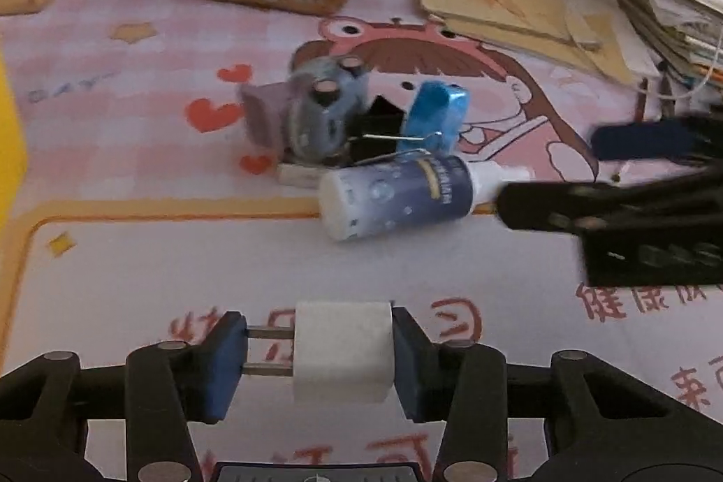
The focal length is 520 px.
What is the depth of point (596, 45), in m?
0.43
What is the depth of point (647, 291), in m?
0.25
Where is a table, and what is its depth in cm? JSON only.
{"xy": [150, 105], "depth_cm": 30.7}
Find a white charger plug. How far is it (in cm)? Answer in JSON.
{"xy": [342, 360], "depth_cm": 13.1}
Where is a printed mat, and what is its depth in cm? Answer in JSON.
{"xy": [492, 272], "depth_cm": 24.6}
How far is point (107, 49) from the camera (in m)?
0.35
